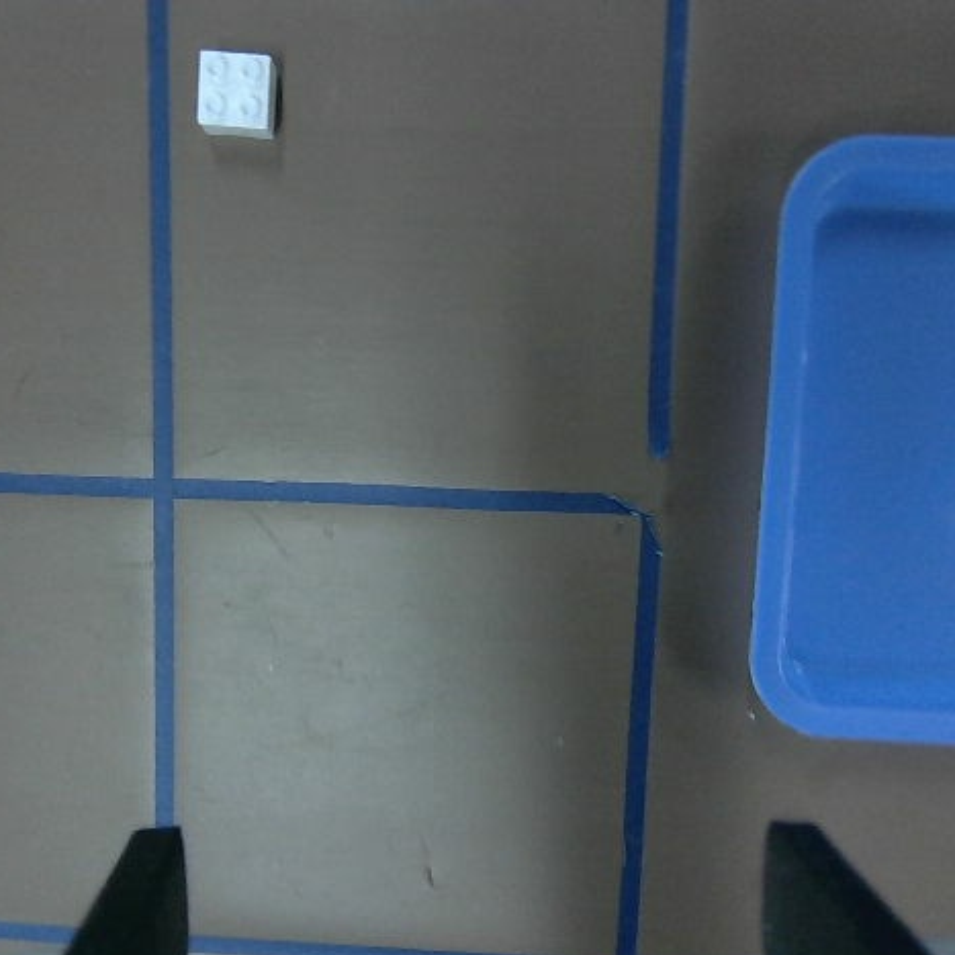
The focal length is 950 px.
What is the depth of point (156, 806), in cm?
49.7
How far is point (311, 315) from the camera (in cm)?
46.2
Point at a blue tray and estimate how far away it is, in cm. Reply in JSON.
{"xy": [906, 516], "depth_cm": 45.4}
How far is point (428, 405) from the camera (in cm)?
46.4
